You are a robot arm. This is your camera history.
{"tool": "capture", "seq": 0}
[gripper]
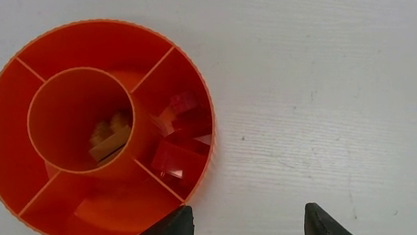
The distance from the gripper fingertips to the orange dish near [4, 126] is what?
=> About 19.2 cm.
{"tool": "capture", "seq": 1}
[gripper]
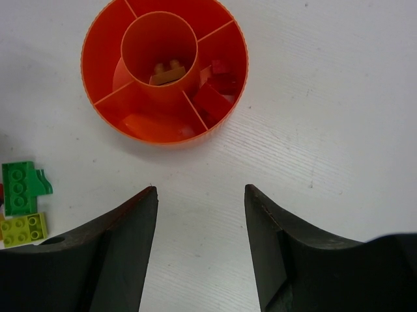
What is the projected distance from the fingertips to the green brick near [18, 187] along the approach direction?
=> About 8.9 cm.
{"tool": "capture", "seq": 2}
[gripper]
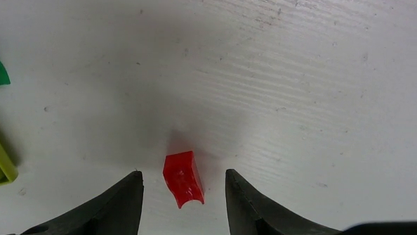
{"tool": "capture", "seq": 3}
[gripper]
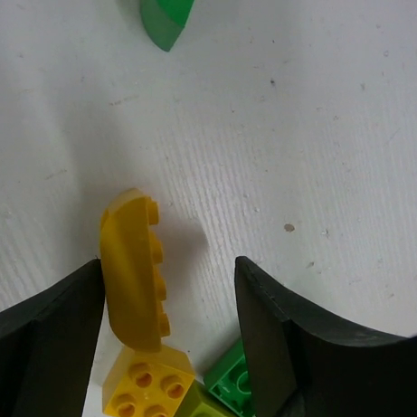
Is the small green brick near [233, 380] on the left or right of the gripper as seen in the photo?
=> Right.
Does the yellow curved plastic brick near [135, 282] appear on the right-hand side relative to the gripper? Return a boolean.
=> False
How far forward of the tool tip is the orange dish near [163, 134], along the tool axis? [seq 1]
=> About 12.7 cm.
